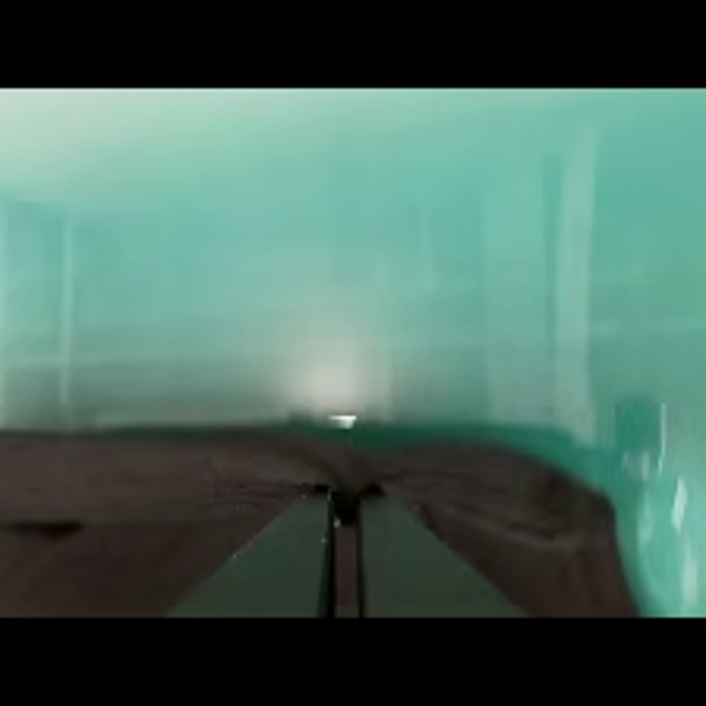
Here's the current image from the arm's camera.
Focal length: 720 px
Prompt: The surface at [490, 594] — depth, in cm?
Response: 10.9 cm.

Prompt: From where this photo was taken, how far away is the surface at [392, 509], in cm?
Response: 14.2 cm.

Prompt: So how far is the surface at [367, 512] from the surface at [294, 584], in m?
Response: 0.033 m.

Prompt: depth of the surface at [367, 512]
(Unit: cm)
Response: 14.3 cm.

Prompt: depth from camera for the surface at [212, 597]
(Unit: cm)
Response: 10.9 cm.

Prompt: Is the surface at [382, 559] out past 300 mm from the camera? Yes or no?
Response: No.

